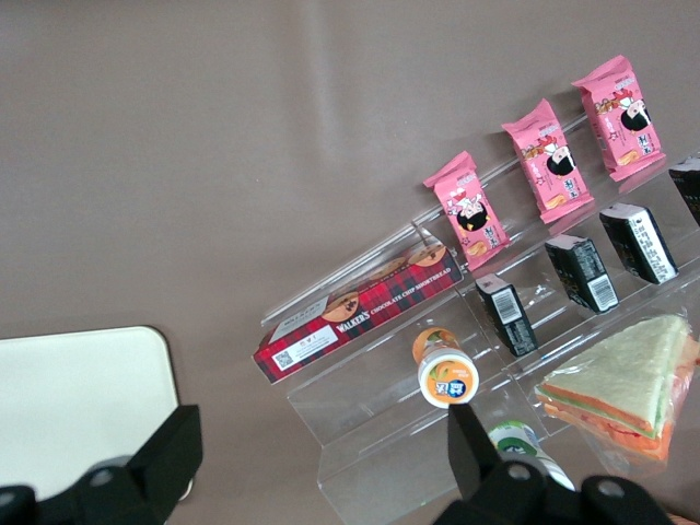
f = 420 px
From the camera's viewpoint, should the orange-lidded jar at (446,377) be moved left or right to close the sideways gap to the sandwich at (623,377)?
Right.
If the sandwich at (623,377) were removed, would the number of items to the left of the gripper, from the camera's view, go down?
No.
